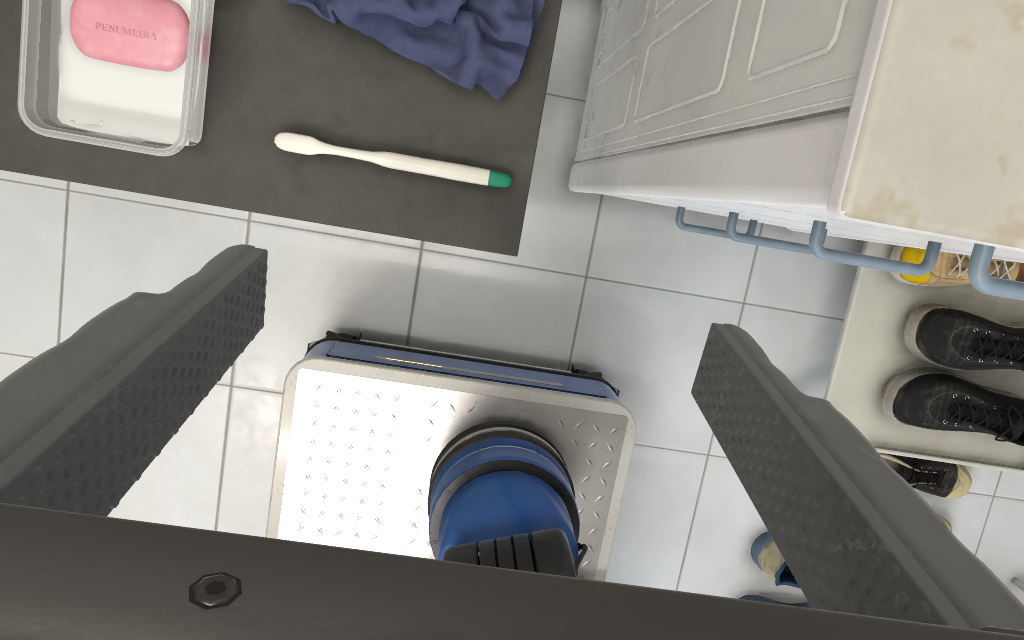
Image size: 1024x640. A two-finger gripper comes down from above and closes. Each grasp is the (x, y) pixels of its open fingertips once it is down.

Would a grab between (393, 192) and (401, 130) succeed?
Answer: Yes

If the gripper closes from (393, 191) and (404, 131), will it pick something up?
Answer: Yes

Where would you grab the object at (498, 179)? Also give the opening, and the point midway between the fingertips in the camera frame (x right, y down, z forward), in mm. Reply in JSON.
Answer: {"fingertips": [[393, 182], [400, 140]], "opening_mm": 34, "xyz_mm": [-93, -128, 569]}

